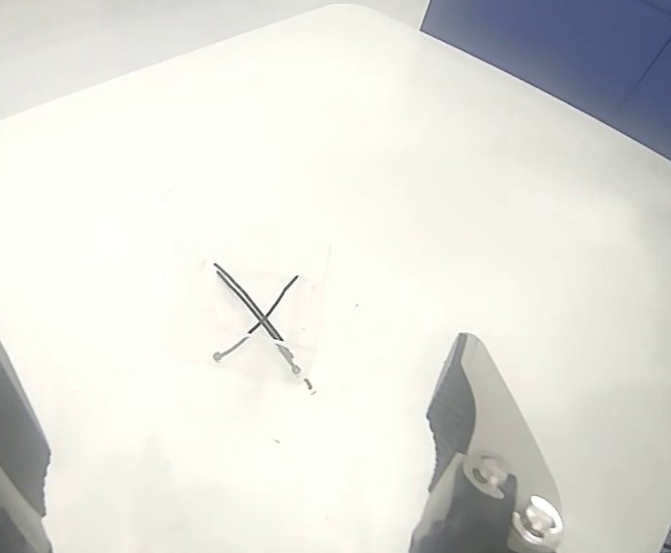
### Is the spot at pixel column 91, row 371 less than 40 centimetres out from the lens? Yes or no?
yes

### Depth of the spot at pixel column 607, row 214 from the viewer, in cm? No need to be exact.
49 centimetres

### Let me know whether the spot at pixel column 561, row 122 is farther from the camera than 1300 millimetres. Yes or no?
no

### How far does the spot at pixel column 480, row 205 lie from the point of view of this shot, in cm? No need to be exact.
45 centimetres

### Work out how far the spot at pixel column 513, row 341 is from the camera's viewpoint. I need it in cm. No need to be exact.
35 centimetres

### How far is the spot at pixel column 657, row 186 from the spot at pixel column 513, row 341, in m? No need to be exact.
0.31 metres

